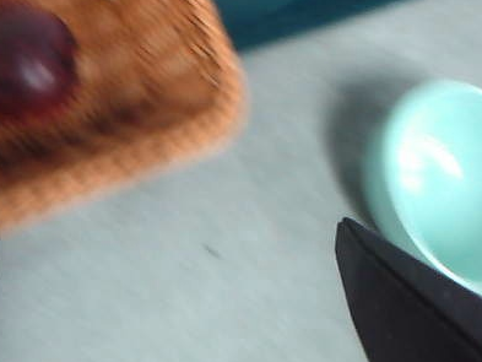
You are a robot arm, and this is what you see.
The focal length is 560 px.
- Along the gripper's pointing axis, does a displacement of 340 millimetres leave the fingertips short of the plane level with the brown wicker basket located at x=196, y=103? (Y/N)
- N
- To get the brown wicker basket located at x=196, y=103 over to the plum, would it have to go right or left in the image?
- left
